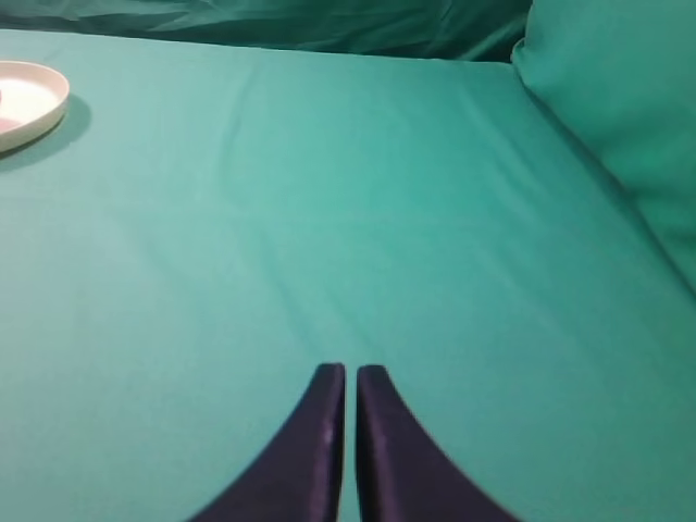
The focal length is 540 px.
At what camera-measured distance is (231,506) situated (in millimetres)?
68

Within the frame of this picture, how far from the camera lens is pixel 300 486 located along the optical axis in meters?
0.072

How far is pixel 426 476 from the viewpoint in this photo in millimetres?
75

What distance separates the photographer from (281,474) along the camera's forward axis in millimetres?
75

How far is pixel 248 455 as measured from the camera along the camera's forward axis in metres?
0.235

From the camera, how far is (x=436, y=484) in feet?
0.241

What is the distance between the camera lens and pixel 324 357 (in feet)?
0.912

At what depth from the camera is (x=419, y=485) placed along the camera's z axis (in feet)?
0.239

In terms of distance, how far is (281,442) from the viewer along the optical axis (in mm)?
84
